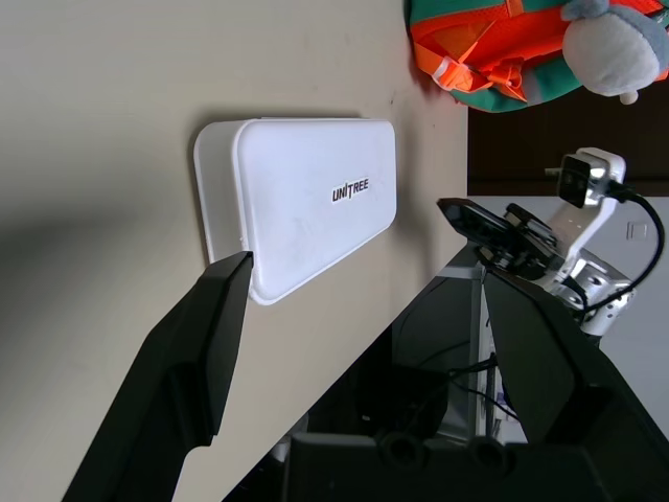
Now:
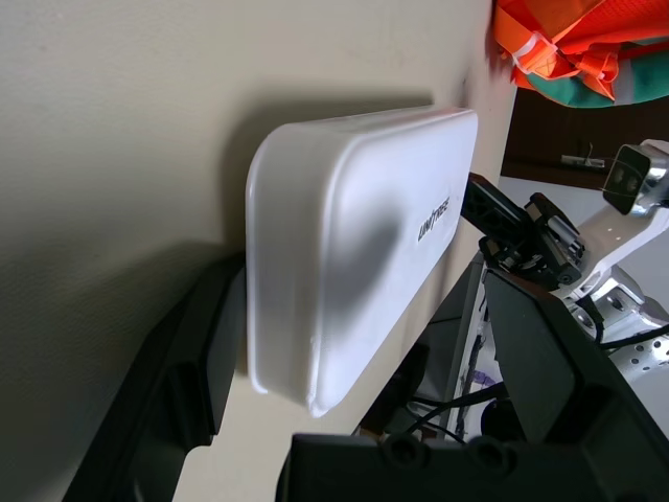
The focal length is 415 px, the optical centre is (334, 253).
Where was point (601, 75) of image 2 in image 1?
[509, 83]
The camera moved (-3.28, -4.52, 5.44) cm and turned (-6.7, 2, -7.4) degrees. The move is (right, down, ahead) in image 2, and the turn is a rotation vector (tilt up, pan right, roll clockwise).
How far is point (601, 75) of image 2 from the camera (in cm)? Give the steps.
In image 1: (509, 83)
Lens distortion: small
Corrected for the turn = (509, 83) rotated by (6.7, -2, 7.4) degrees = (525, 51)
Disparity in x = 525 - 601 = -76 px
Pixels from centre = 525 - 334 = 191 px
Depth = (focal length · move right - pixels from centre · move ahead) / disparity = (415 · (-3.28) - 191 · 5.44) / (-76) = (-1361.2 - 1039.04) / (-76) = -2400.24 / (-76) = 31.6 cm
